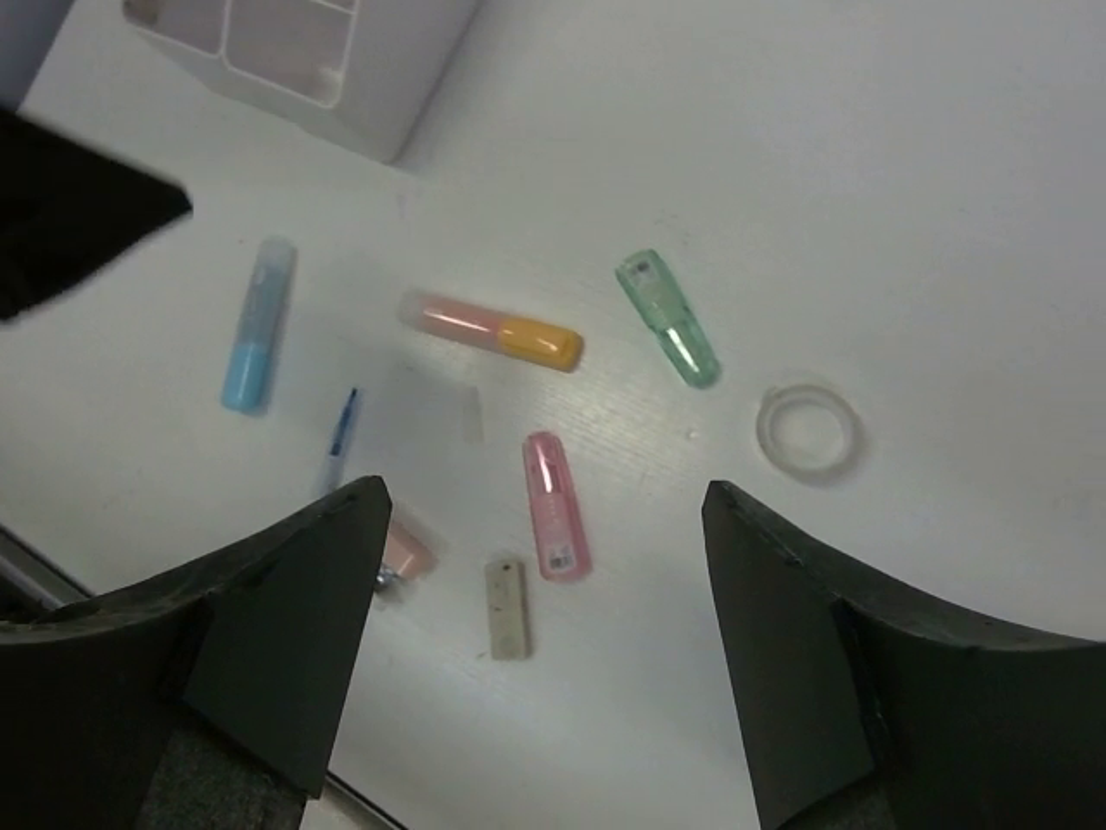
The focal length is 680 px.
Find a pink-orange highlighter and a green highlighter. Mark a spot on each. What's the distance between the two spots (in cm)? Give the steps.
Pink-orange highlighter: at (555, 509), depth ≈ 38.3 cm
Green highlighter: at (647, 280), depth ≈ 38.8 cm
Offset across the image ≈ 14.0 cm
Depth offset = 38.8 − 38.3 = 0.5 cm
Straight-line distance = √(offset across the image² + depth offset²) = √(14.0² + 0.5²) = 14.0 cm
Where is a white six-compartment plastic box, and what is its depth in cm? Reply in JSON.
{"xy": [348, 68], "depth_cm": 37.6}
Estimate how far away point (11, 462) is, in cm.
50.2
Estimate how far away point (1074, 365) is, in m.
0.339
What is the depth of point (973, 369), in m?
0.350
